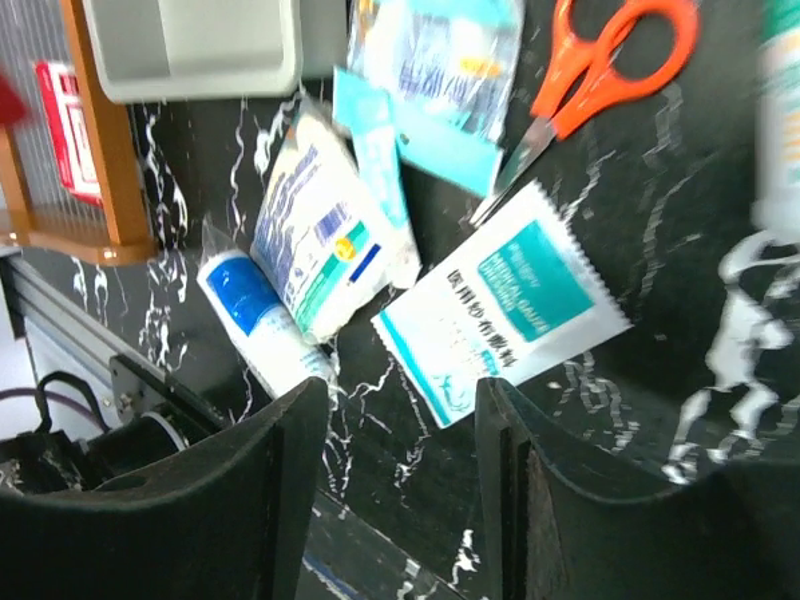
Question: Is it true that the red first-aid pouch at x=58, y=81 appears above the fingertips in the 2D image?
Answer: Yes.

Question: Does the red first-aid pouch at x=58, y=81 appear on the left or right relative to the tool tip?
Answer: Left.

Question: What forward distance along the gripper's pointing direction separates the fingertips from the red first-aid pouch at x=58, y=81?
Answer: 20.3 cm.

